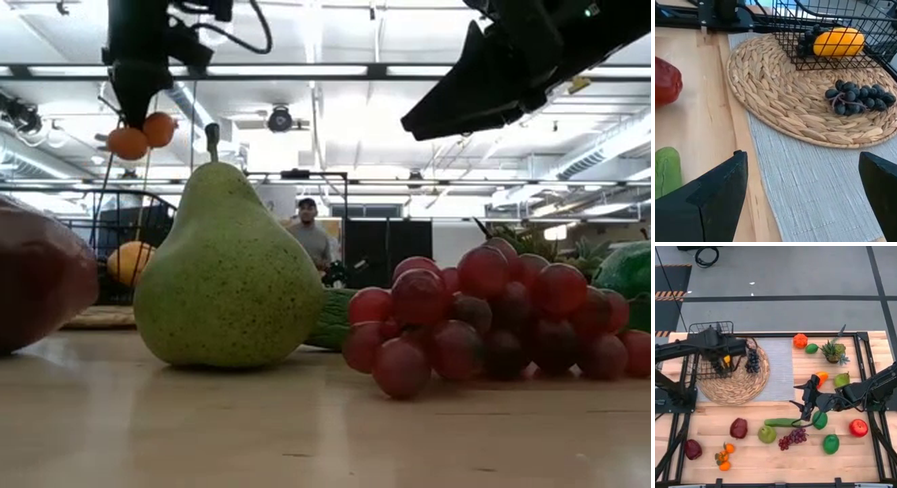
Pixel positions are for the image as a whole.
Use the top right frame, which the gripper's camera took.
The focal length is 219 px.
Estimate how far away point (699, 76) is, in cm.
38.8
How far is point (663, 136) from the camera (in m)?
0.289
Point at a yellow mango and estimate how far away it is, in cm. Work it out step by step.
Location: (838, 40)
Opposite edges: (838, 27), (838, 57)
Size in the image = 57 - 27 = 30 px
Real size ≈ 5.7 cm
Distance from the camera = focal length × real size / size in the image = 219 × 5.7 / 30 = 41.6 cm
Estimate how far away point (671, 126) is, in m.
0.302
